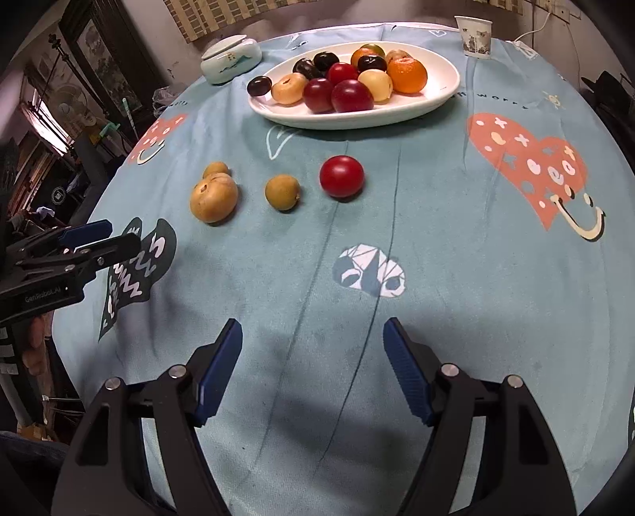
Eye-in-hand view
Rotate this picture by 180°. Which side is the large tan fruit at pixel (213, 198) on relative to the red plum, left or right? Right
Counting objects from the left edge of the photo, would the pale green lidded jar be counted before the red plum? Yes
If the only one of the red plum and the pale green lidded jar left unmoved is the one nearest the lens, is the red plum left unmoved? Yes
